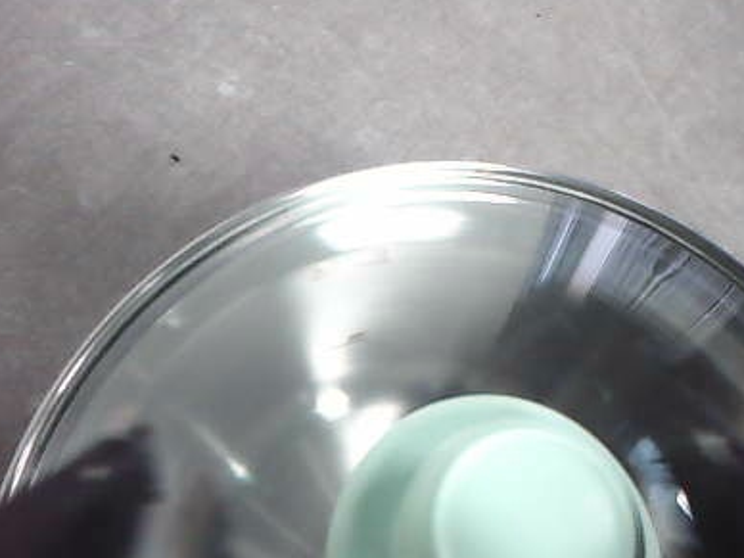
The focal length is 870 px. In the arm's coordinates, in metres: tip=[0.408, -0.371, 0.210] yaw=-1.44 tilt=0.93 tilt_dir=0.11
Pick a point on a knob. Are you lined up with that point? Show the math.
Knob: at (493, 553)
Spot straight below the gripper: (420, 446)
Error right in the image ≈ 0.008 m
Error up in the image ≈ -0.016 m
Image right, in the arm's axes = (cos(yaw), sin(yaw)) = (cos(-1.44), sin(-1.44)) = (0.130, -0.991)
Image up, in the arm's axes = (-sin(yaw), cos(yaw)) = (0.991, 0.130)
Move = error right × image right + error up × image up = 0.008 × (0.130, -0.991) + (-0.016) × (0.991, 0.130) = (-0.015, -0.010) m
Target = tip + move = (0.408, -0.371) + (-0.015, -0.010) = (0.393, -0.381) m
Distance to move = √((-0.015)² + (-0.010)²) = 0.018 m
Lined up (within 0.02 m)? 0.018 < 0.02, so yes
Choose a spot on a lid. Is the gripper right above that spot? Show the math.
Lid: at (361, 294)
Spot straight below the gripper: (420, 446)
Error right in the image ≈ -0.010 m
Error up in the image ≈ 0.038 m
Image right, in the arm's axes = (cos(yaw), sin(yaw)) = (cos(-1.44), sin(-1.44)) = (0.130, -0.991)
Image up, in the arm's axes = (-sin(yaw), cos(yaw)) = (0.991, 0.130)
Move = error right × image right + error up × image up = -0.010 × (0.130, -0.991) + 0.038 × (0.991, 0.130) = (0.036, 0.015) m
Target = tip + move = (0.408, -0.371) + (0.036, 0.015) = (0.444, -0.356) m
Distance to move = √(0.036² + 0.015²) = 0.039 m
Lined up (within 0.02 m)? 0.039 ≥ 0.02, so no
